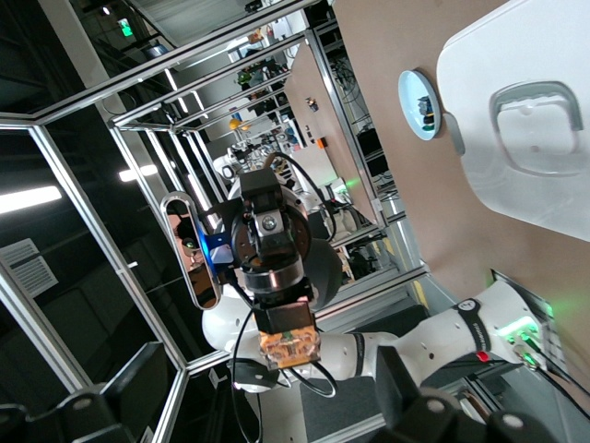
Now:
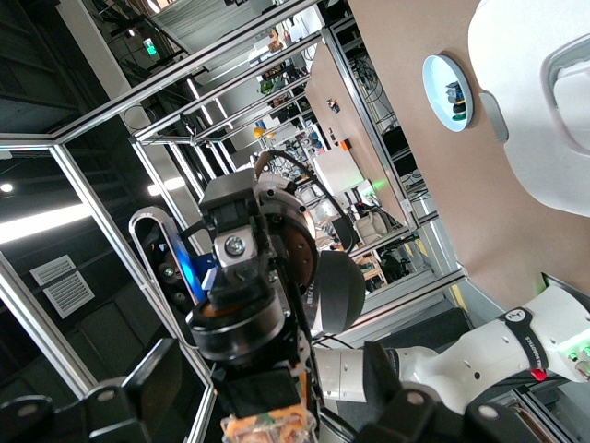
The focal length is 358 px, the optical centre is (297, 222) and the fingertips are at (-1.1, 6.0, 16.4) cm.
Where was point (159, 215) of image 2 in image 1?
[185, 198]
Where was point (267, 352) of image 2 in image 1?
[293, 291]
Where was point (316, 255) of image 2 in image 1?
[310, 238]
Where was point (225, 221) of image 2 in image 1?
[260, 206]
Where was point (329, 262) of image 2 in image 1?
[315, 248]
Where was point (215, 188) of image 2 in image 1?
[250, 181]
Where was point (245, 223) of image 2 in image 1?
[275, 208]
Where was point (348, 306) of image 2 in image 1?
[328, 286]
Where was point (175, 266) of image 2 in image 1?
[195, 240]
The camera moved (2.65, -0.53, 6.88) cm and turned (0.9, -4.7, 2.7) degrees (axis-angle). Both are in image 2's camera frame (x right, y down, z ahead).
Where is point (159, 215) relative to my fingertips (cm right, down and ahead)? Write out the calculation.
Same point in image 1: (185, 198)
Lens distortion: small
Corrected for the turn = (185, 198) rotated by (-0.9, 4.7, -2.7) degrees = (216, 209)
Shift in x = 216 - 159 = 57 px
Pixels from centre = 216 - 297 = -81 px
Depth = (focal length · move right - pixels from centre · move ahead) / shift = (358 · 2.65 - (-81) · 6.88) / 57 = (948.7 - (-557.28)) / 57 = 1505.98 / 57 = 26.4 cm
Right of the camera = (x - centre x) · depth / focal length = (159 - 297) · 26.4 / 358 = -10.2 cm
Down from the camera = (y - centre y) · depth / focal length = (215 - 222) · 26.4 / 358 = -0.5 cm
From the fingertips = (right, down, depth) - fingertips = (-10.2, -0.5, 26.4) - (-1.1, 6.0, 16.4) = (-9.1, -6.5, 10.0) cm
Between the fingers? no
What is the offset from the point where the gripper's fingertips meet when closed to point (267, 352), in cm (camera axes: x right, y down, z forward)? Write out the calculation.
Same point in image 1: (293, 291)
Lens distortion: small
Corrected for the turn = (293, 291) rotated by (-0.9, 4.7, -2.7) degrees = (326, 296)
Shift in x = 326 - 267 = 59 px
Pixels from centre = 326 - 297 = 29 px
Depth = (focal length · move right - pixels from centre · move ahead) / shift = (358 · 2.65 - 29 · 6.88) / 59 = (948.7 - 199.52) / 59 = 749.18 / 59 = 12.7 cm
Right of the camera = (x - centre x) · depth / focal length = (267 - 297) · 12.7 / 358 = -1.1 cm
Down from the camera = (y - centre y) · depth / focal length = (352 - 222) · 12.7 / 358 = 4.6 cm
From the fingertips = (right, down, depth) - fingertips = (-1.1, 4.6, 12.7) - (-1.1, 6.0, 16.4) = (0.0, -1.4, -3.7) cm
Between the fingers? maybe
